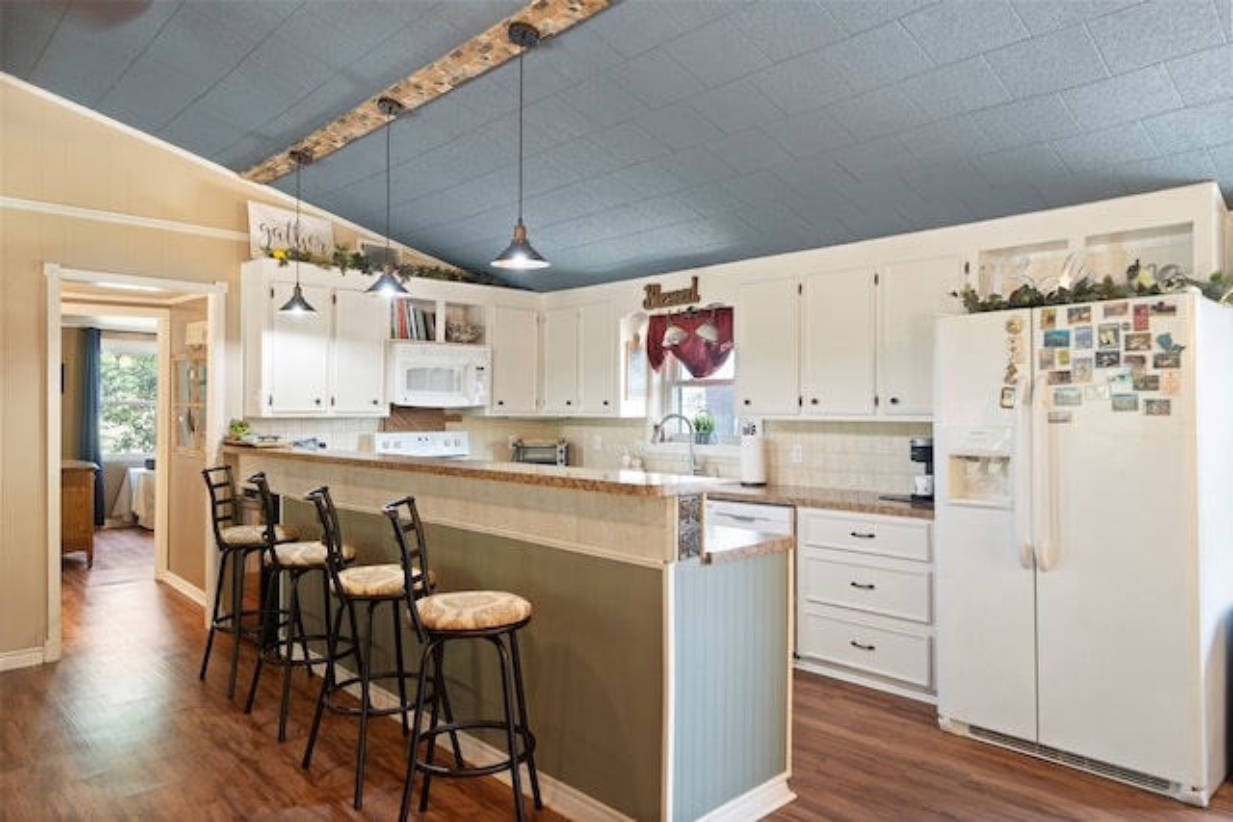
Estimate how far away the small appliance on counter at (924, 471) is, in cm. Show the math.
Edge pixels: (921, 437), (921, 504)
Real size ≈ 32.9 cm
Size in the image = 504 - 437 = 67 px
Focal length ≈ 780 px
Depth = focal length × real size / size in the image = 780 × 32.9 / 67 = 383.0 cm
